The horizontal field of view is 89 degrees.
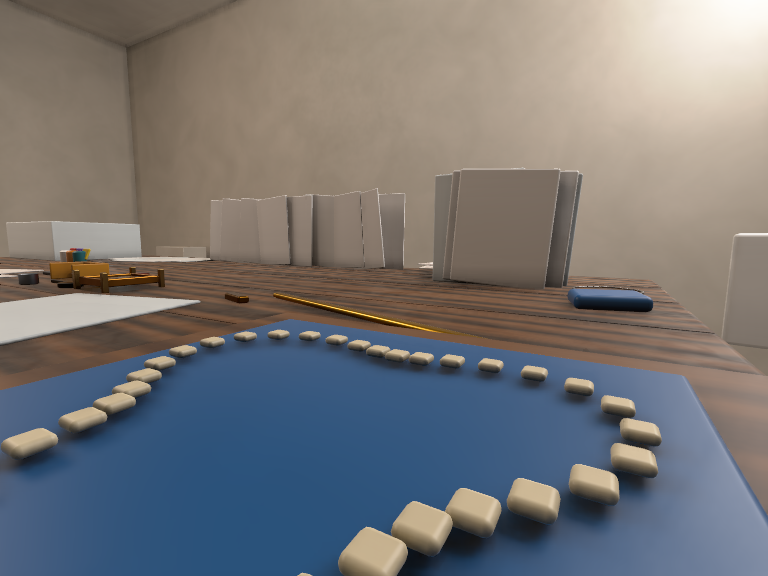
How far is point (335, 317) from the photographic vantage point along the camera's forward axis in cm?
43.8

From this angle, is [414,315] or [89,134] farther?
[89,134]

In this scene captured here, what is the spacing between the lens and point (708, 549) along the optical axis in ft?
0.250

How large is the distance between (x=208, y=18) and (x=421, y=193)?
2071mm

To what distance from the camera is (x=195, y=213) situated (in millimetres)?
2987

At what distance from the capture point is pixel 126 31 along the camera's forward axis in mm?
2949

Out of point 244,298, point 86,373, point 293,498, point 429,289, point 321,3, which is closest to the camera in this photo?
point 293,498

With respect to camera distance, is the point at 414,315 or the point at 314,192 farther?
the point at 314,192

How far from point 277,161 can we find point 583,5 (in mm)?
1804

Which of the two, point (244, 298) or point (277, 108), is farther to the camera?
point (277, 108)

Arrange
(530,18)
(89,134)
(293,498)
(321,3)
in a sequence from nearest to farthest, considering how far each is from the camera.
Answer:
(293,498), (530,18), (321,3), (89,134)

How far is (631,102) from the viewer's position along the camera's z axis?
1572mm

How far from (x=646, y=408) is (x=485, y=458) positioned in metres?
0.074

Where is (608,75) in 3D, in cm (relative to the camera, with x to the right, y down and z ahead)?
(92.2, -87.2, 160.0)

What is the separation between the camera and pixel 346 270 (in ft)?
3.581

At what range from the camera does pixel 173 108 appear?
2.987m

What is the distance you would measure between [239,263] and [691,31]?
187.2 centimetres

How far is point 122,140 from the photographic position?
3227 millimetres

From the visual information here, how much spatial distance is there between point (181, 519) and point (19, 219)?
364.0 cm

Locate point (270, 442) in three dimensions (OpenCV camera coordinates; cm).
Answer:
(-3.3, 4.5, 11.5)

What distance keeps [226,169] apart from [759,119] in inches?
111.38

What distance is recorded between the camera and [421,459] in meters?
0.106

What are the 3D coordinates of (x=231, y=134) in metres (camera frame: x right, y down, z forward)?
(-1.059, -1.066, 2.708)
